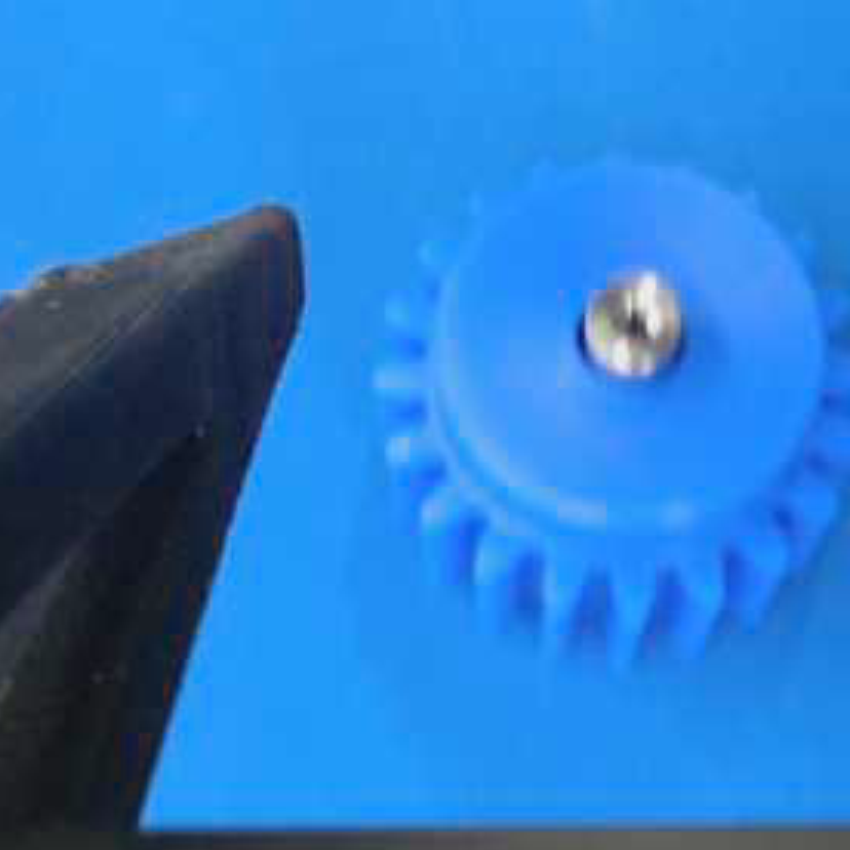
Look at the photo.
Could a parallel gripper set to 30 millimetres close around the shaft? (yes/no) Yes.
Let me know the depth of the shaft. Approximately 242 millimetres.
